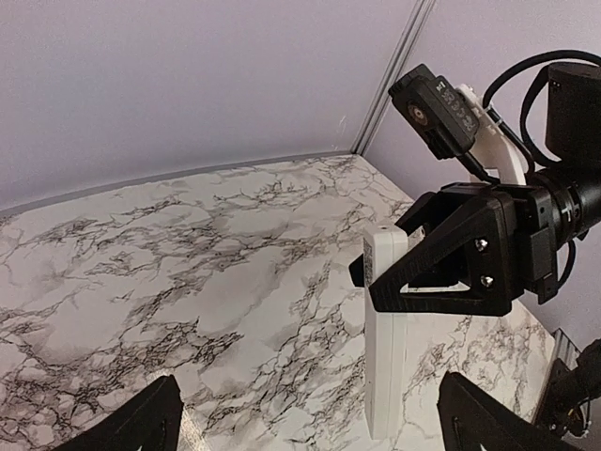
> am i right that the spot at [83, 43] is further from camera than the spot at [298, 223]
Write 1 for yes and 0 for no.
0
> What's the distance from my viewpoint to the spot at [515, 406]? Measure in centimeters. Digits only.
38.0
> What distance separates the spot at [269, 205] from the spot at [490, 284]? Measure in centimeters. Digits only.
45.0
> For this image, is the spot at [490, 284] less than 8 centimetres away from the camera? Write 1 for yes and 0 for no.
0
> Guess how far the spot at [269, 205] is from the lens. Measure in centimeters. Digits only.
55.9
